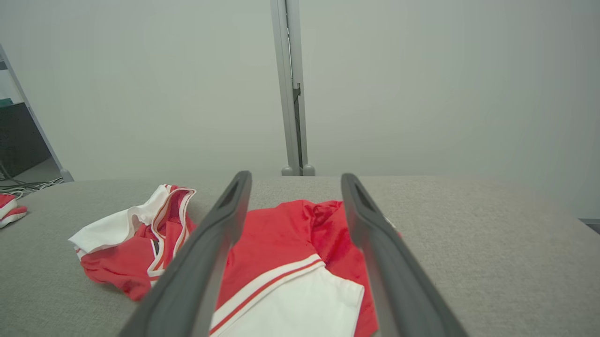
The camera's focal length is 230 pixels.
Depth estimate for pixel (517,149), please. Approximately 63.1 centimetres.
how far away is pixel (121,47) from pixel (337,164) Approximately 74.4 centimetres.
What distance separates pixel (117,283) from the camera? Approximately 21.4 centimetres.
